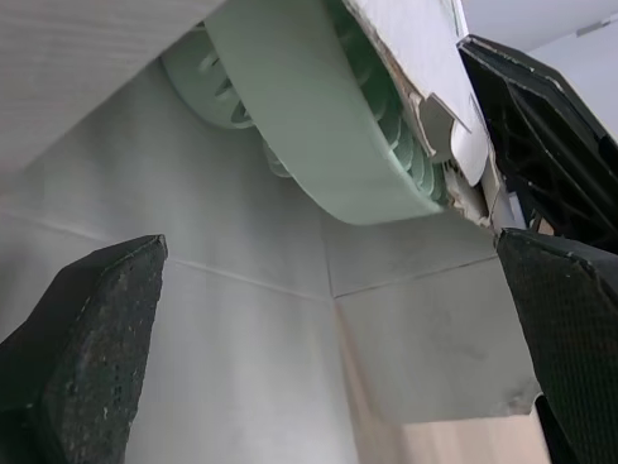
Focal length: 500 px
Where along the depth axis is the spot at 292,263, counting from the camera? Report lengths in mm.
Roughly 206 mm.
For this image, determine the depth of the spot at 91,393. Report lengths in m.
Roughly 0.066 m.
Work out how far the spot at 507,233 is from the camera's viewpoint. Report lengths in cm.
Roughly 9.9 cm.
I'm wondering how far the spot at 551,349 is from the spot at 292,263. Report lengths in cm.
Roughly 13.2 cm.
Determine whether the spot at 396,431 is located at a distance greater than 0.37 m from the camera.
No.
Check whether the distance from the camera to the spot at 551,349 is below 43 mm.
No.
